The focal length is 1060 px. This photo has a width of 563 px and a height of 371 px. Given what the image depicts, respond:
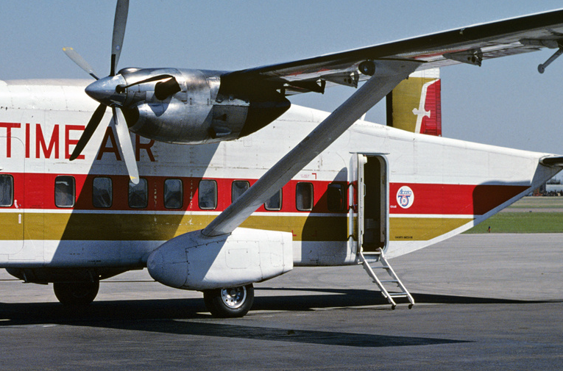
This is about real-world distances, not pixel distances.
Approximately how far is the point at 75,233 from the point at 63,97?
2.50 metres

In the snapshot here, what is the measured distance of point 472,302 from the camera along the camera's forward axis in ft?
76.7

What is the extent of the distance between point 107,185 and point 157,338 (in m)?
4.28

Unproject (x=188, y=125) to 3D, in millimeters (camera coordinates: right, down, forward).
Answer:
(-1617, -1033, 18280)

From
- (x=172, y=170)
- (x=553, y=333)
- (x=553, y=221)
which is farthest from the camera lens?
(x=553, y=221)

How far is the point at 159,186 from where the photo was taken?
19994 mm

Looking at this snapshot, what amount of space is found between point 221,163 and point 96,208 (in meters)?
2.91

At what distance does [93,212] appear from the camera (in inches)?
753

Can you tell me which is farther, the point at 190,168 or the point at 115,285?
the point at 115,285

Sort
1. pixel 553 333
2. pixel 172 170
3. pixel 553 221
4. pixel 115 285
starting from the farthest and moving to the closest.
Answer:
pixel 553 221 > pixel 115 285 > pixel 172 170 > pixel 553 333

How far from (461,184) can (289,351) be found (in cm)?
1064

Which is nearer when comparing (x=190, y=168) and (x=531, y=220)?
(x=190, y=168)

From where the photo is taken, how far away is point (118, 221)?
19453 mm

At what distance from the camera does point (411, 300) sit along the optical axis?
21.7 m

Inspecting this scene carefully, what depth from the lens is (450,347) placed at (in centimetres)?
1504

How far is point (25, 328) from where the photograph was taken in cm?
1714

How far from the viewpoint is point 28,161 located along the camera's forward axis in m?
18.5

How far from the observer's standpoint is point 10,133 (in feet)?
60.3

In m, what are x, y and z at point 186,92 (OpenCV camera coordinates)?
(-1.64, -1.60, 18.19)

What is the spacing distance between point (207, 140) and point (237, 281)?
2.69 meters

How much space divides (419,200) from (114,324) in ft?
26.9

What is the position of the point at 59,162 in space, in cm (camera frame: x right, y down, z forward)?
(-400, -41, 1885)

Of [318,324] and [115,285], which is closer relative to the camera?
[318,324]
